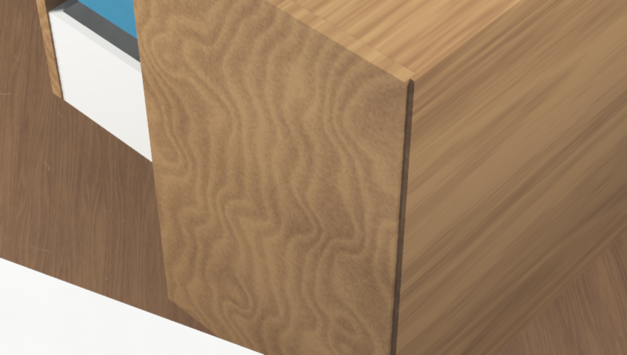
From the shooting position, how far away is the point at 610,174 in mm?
1178

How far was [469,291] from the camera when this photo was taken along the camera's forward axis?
1.065 m

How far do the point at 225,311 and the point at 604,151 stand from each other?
34.1 cm

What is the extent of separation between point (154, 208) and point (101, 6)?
0.956ft

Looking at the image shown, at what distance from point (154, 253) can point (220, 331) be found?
11.9cm

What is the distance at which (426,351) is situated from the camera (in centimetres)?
105.9

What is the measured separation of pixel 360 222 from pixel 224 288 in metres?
0.235

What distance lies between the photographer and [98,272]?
1256mm

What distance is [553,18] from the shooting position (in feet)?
3.053

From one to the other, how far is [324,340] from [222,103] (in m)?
0.211

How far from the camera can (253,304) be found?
1.123m

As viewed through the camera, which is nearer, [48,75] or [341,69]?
[341,69]

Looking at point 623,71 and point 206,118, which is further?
point 623,71

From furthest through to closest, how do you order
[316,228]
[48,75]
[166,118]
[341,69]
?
[48,75]
[166,118]
[316,228]
[341,69]

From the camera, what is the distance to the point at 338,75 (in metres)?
0.867

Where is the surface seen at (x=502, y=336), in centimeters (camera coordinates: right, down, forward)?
(16.0, 13.5, 117.6)

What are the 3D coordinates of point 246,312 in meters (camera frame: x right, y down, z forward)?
(-0.055, 0.111, 1.140)

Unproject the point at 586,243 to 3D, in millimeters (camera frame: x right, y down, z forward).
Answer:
(241, 58, 1222)

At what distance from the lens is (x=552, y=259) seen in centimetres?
117.5

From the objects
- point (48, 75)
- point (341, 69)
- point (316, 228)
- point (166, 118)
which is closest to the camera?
point (341, 69)

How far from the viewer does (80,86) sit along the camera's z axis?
46.01 inches

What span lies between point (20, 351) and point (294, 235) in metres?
0.221
